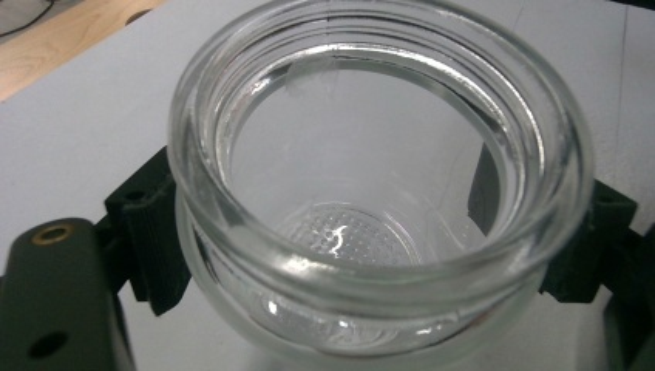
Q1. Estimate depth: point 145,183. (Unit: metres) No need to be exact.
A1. about 0.08 m

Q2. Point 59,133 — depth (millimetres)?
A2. about 217 mm

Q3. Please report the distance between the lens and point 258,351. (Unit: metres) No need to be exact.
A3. about 0.15 m

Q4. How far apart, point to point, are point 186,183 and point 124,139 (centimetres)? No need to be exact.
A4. about 17 cm

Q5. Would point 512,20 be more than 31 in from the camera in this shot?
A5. no

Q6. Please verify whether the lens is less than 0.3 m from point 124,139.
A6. yes

